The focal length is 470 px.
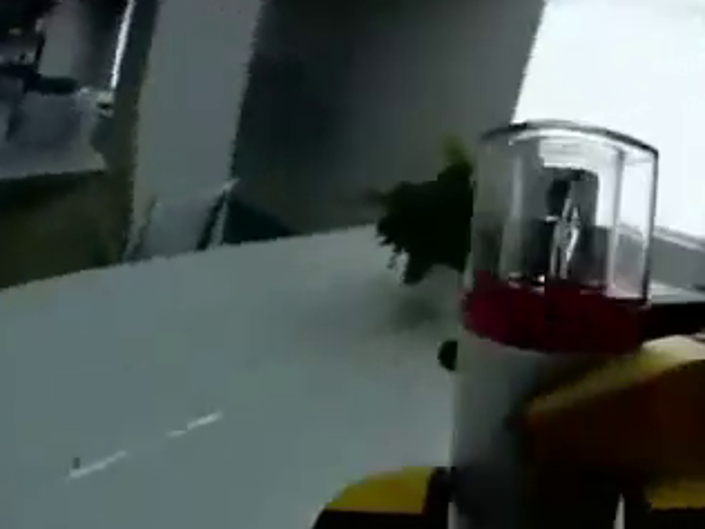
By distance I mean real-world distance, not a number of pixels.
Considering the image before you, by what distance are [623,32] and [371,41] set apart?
157.0cm

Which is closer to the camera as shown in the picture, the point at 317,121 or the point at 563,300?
the point at 563,300

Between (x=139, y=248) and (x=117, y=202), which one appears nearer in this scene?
(x=139, y=248)

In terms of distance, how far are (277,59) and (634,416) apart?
3.53m

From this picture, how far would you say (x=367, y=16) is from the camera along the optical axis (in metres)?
2.83

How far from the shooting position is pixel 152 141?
2.54 meters

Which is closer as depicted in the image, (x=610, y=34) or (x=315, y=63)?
(x=610, y=34)

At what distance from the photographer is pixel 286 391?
2.450 ft

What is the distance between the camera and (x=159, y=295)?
99.5cm

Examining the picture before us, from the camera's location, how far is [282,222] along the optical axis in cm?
360.8

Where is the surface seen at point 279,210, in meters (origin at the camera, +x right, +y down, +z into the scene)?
(-0.566, -0.395, 3.583)

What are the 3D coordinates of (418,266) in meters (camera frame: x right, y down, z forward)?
(0.141, 0.005, 1.004)

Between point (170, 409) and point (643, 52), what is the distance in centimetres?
233.0

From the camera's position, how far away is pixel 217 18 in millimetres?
2478

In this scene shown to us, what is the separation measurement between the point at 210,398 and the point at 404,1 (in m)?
2.70

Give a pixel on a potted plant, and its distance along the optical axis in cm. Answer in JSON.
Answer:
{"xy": [429, 213], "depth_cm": 103.4}

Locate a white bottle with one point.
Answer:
(516, 456)

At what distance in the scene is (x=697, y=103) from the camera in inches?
65.15

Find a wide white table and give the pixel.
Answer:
(94, 389)

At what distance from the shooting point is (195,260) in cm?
121.3
